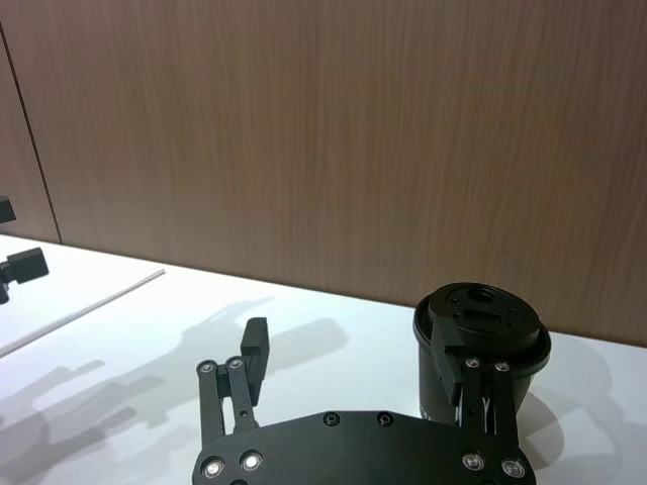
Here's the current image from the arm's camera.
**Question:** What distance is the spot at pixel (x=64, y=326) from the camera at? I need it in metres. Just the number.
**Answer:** 0.432

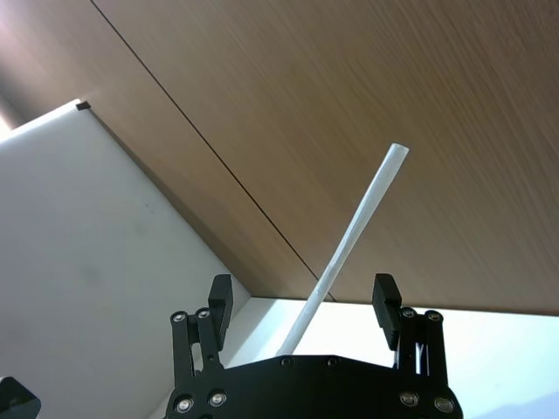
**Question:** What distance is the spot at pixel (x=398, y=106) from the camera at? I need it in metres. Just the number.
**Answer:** 0.341

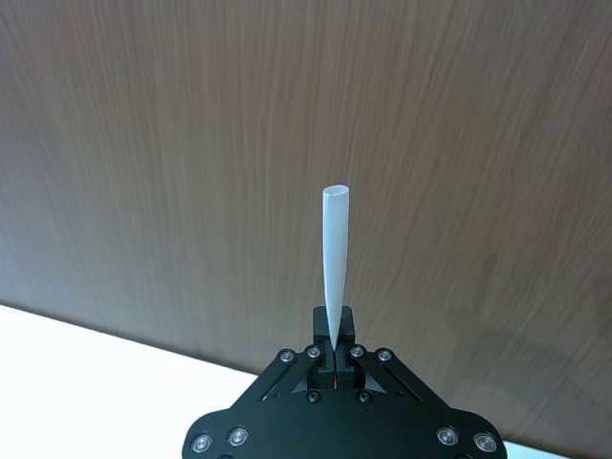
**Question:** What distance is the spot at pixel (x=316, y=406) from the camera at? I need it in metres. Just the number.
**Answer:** 0.117

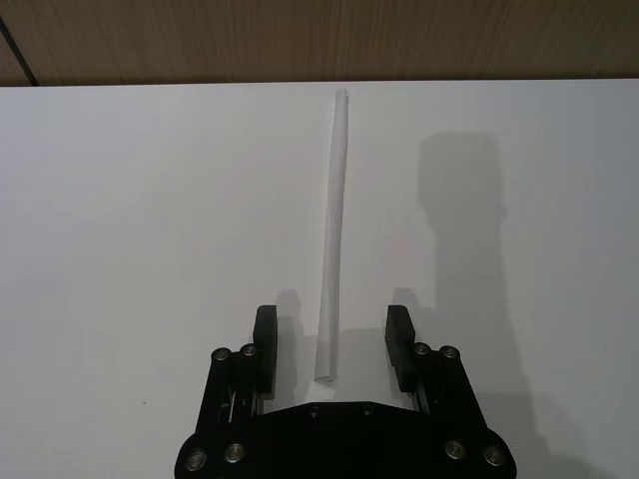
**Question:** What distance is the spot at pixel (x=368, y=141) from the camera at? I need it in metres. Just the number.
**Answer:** 0.264

